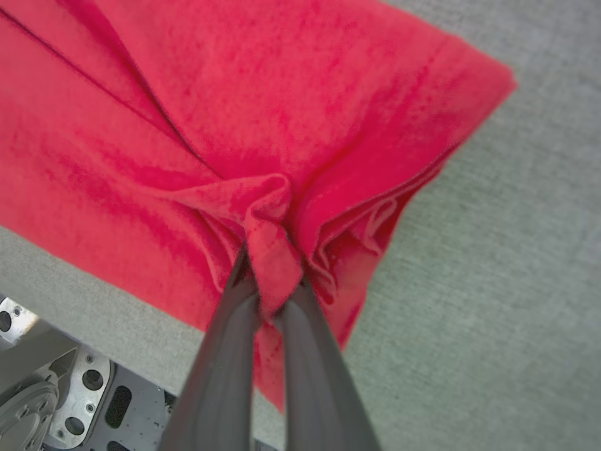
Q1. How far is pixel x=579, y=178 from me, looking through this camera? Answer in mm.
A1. 84

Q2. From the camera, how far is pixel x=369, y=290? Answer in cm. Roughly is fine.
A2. 10

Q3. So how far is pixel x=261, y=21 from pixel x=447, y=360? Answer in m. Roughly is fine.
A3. 0.11

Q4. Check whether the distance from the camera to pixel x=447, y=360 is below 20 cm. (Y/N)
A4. Y

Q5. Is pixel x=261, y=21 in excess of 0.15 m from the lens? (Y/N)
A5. N

